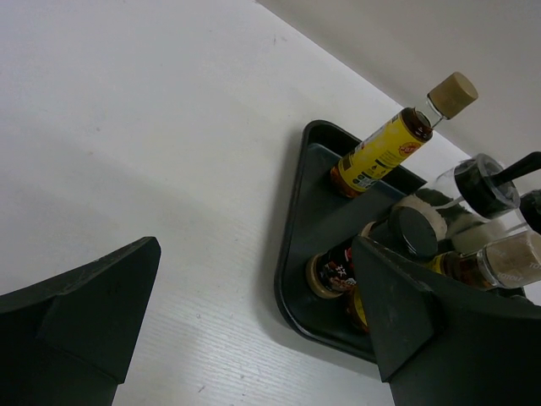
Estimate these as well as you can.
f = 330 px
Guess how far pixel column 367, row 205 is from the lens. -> Approximately 378 millimetres.
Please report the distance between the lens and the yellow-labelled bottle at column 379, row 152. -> Approximately 310 millimetres.
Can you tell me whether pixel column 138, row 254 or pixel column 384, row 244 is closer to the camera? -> Pixel column 138, row 254.
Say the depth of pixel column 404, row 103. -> Approximately 560 millimetres.
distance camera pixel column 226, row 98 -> Approximately 347 millimetres.
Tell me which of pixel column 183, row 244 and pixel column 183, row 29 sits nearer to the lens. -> Pixel column 183, row 244.
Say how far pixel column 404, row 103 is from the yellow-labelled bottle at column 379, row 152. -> Approximately 309 millimetres.
